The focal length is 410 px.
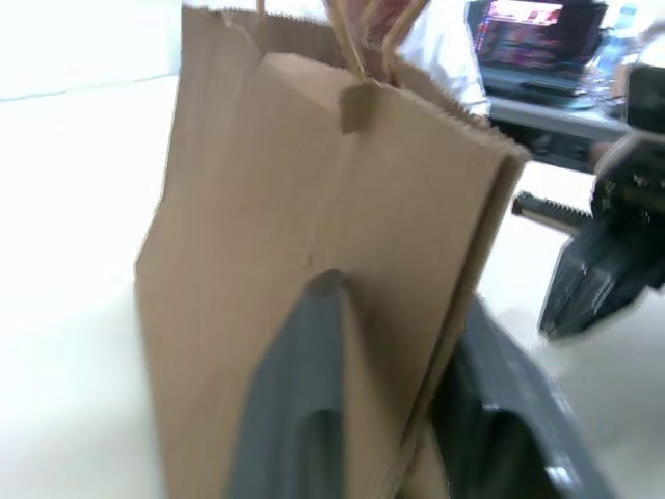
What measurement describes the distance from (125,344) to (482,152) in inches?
8.64

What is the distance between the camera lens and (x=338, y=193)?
0.323 ft

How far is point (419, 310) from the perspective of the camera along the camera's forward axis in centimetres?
7.0

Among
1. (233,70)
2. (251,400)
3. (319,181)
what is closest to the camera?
(251,400)

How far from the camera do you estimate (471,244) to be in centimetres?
6.4

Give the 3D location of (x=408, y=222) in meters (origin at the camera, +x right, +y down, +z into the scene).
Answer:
(0.014, -0.006, 0.076)

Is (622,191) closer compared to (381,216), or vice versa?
(381,216)

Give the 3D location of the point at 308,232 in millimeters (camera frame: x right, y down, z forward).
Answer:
(-6, -6, 107)

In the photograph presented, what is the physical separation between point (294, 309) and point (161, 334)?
0.459ft

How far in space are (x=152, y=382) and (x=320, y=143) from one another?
153 mm

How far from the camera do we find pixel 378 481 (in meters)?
0.079

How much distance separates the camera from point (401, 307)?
2.92 inches

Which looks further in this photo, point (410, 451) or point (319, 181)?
point (319, 181)

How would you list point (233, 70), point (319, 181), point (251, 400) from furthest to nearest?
point (233, 70) > point (319, 181) > point (251, 400)

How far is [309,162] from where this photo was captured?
0.356 ft

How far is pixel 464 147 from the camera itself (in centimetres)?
6.7

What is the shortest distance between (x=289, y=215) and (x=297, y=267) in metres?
0.015

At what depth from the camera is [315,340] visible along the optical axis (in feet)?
0.211

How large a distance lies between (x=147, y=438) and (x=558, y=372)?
0.630 ft

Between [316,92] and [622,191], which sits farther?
[622,191]

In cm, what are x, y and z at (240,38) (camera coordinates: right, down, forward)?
(-3.5, -8.4, 15.8)

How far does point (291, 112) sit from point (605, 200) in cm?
17.2

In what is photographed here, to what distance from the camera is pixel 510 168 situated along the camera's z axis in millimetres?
62
